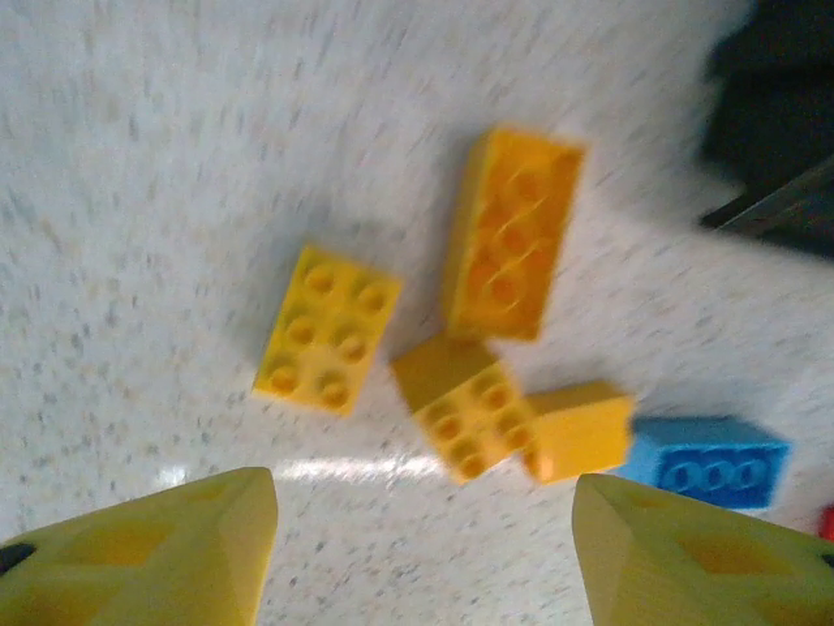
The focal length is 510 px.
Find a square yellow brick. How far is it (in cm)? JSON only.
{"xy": [464, 401], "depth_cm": 14.9}
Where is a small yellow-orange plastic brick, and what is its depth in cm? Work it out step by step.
Pixel: (336, 309)
Opposite edges: (302, 404), (353, 263)
Apparent size = √((353 − 302)² + (404 − 263)²) = 150 px
Actual size ≈ 4.6 cm
Distance = focal length × actual size ÷ apparent size = 510 × 4.6 ÷ 150 = 15.6 cm
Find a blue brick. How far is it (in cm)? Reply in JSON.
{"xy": [722, 462], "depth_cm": 20.2}
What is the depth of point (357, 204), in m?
0.16
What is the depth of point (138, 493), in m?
0.17
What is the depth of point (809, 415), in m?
0.24
